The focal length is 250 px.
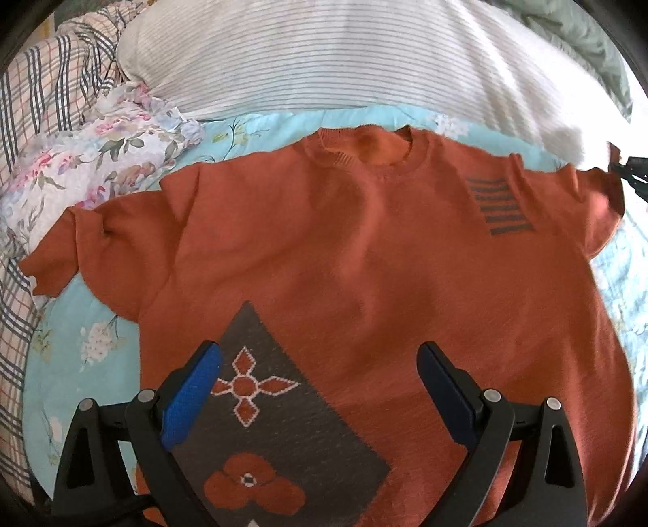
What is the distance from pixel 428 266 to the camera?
0.647 feet

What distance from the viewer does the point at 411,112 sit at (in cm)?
32.8

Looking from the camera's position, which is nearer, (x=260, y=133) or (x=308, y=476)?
(x=308, y=476)

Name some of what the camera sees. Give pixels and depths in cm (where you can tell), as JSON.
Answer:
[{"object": "striped pillow", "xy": [324, 53]}, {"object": "floral cloth", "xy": [89, 170]}, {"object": "grey diamond panel", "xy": [283, 425], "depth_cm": 14.1}, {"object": "light blue floral sheet", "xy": [81, 345]}, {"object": "orange sweater", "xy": [364, 251], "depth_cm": 20.8}]

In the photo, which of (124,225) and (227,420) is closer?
(227,420)

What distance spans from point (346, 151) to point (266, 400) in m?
0.280

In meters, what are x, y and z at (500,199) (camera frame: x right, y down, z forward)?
(0.214, -0.087, 0.231)

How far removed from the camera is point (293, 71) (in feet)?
1.032

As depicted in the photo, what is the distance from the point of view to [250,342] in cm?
17.7

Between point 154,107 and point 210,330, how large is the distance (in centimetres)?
50.3

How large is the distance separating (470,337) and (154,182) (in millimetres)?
459

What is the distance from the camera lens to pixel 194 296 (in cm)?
19.7

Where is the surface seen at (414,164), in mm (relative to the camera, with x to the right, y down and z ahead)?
(113, -128, 265)

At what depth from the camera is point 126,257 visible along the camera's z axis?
9.47 inches

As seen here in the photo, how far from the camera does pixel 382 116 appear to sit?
330mm

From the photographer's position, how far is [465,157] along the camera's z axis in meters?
0.269

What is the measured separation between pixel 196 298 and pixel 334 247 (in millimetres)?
128

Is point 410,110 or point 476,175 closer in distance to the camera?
point 476,175
